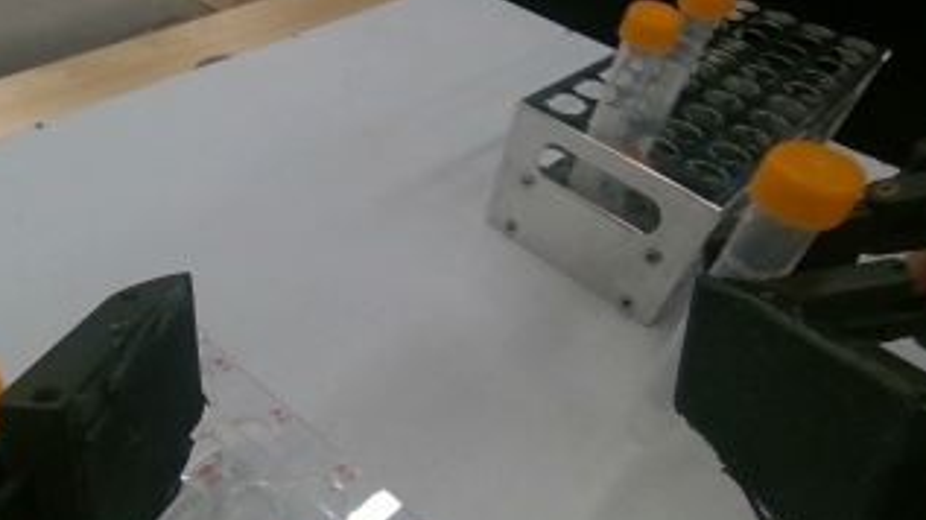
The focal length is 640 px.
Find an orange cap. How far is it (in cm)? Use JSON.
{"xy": [804, 188], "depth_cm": 14.2}
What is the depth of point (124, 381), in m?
0.072
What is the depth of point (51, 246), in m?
0.305
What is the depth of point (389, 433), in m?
0.252
